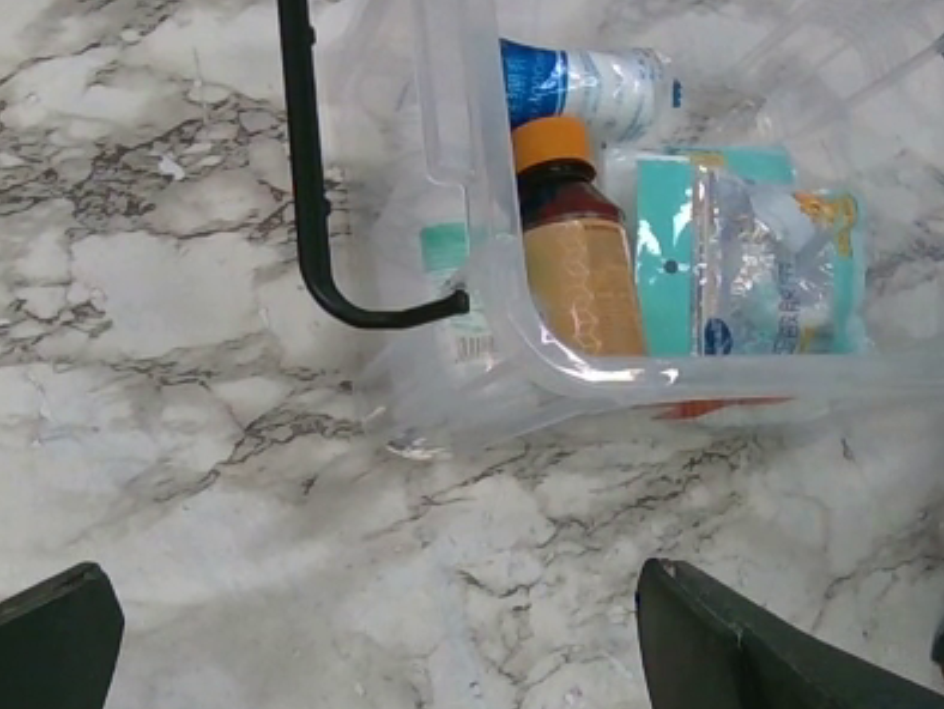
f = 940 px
Input: To be placed on the blue label @ (x=537, y=82), does the teal packet @ (x=770, y=264) have to go down or up in the frame?
Output: up
Input: Moving the teal packet @ (x=770, y=264) horizontally to reach the orange cap @ (x=554, y=144): right or left?
Output: left
Input: From the camera's view, does the teal packet @ (x=770, y=264) sit to the right or to the left of the blue label @ (x=537, y=82)?
Output: right
Input: When the teal packet @ (x=770, y=264) is moved to the orange cap @ (x=554, y=144), is the motion up or down in the image?
Output: up
